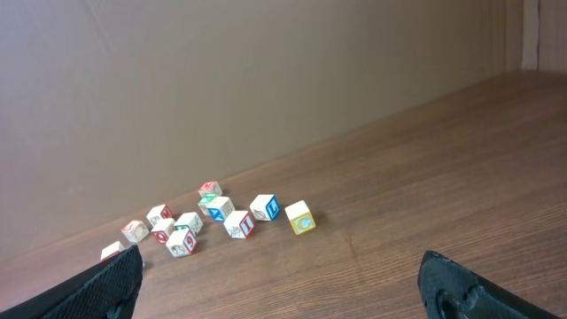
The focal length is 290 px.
Prompt: If the green-faced cube near 190,221 were reflected across the gripper in the camera view, which side of the gripper would it end up on, right or left?
Response: right

Prompt: Between the claim that the red-lettered cube near 162,230 is further left than the yellow-lettered cube near 298,213 and the claim that the yellow-lettered cube near 298,213 is further left than the red-lettered cube near 162,230, which is correct, the first claim or the second claim?
Response: the first claim

Prompt: Which way should I push the red-lettered cube near 162,230 to get it closer to the larger-looking cube near 264,206: left or right, from the camera's view?
Response: right

